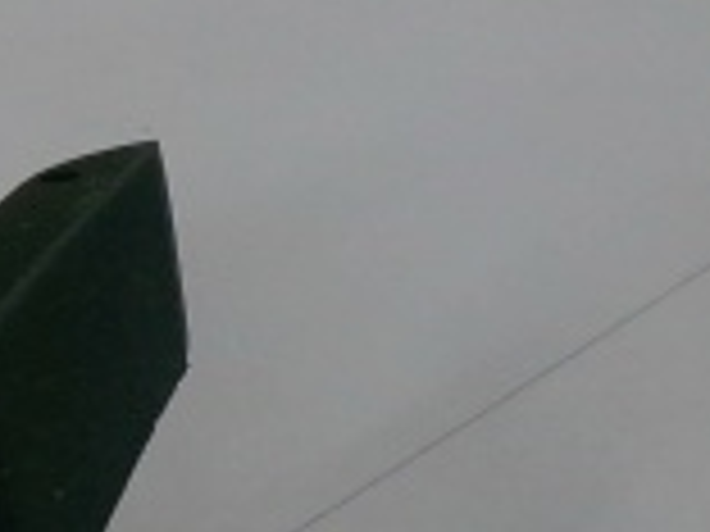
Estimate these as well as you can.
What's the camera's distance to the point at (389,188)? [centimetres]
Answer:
24.4
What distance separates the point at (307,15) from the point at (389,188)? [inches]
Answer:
2.6
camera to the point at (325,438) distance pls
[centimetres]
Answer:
20.2
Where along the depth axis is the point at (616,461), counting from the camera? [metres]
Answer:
0.201
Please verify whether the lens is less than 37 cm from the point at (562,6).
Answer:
Yep.
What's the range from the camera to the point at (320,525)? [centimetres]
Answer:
19.1
